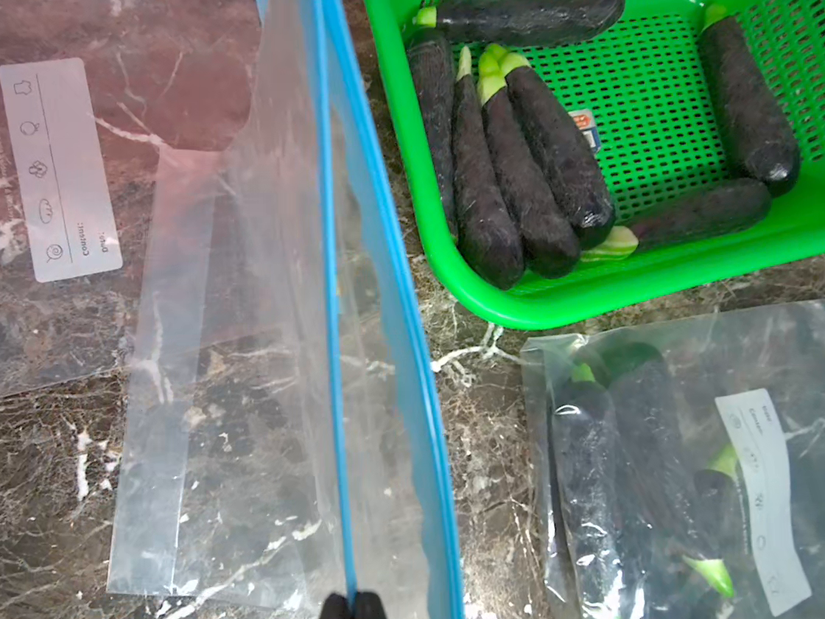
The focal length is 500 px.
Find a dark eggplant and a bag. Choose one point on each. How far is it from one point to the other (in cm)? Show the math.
Dark eggplant: pixel (756, 129), depth ≈ 39.1 cm
Bag: pixel (736, 562), depth ≈ 34.7 cm
Offset in the image plane ≈ 30.6 cm
Depth offset = 39.1 - 34.7 = 4.4 cm
Straight-line distance = sqrt(offset in the image plane^2 + depth offset^2) = sqrt(30.6^2 + 4.4^2) = 30.9 cm
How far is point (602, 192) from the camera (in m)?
0.352
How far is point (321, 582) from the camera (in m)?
0.328
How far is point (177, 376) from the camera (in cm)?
32.7
